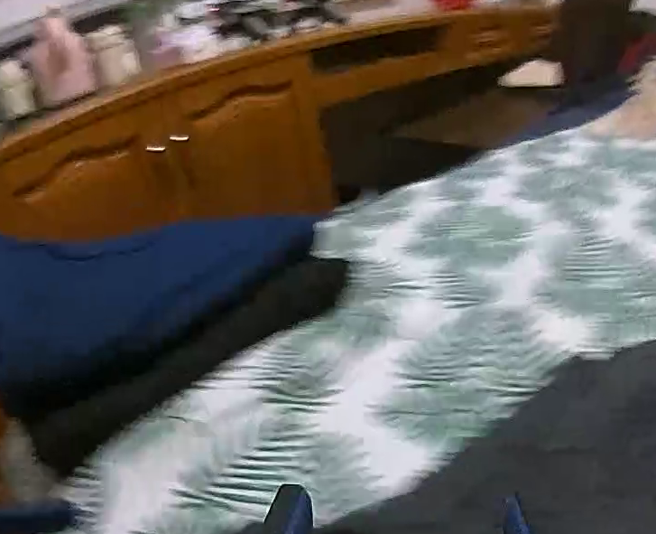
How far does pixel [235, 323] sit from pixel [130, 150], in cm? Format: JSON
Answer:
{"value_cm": 71.4}
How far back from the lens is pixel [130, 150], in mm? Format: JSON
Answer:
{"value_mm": 1061}
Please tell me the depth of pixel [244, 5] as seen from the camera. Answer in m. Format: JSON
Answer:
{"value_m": 1.396}
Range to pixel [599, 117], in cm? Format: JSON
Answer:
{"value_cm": 108.0}
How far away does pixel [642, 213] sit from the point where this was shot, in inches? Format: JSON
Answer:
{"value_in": 24.1}
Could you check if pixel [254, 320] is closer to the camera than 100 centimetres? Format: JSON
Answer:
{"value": true}
